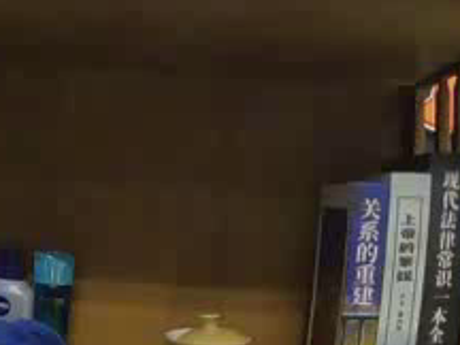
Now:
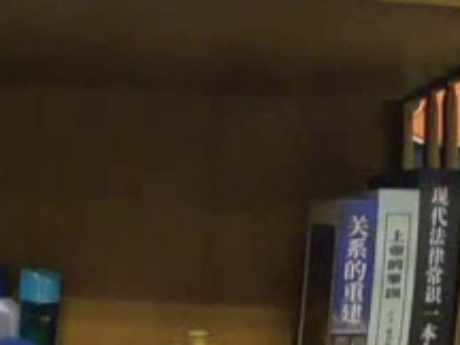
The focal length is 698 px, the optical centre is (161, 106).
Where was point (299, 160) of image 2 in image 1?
[311, 144]
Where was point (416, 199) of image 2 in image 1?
[427, 183]
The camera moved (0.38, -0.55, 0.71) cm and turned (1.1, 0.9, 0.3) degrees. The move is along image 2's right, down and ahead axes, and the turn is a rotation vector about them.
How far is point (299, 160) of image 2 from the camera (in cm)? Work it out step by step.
Match in image 1: (311, 144)
Lens distortion: too large to triangulate
Depth by eye ≈ 81.5 cm
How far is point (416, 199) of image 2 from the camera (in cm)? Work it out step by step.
Match in image 1: (427, 183)
Lens distortion: too large to triangulate
Depth by eye ≈ 56.9 cm
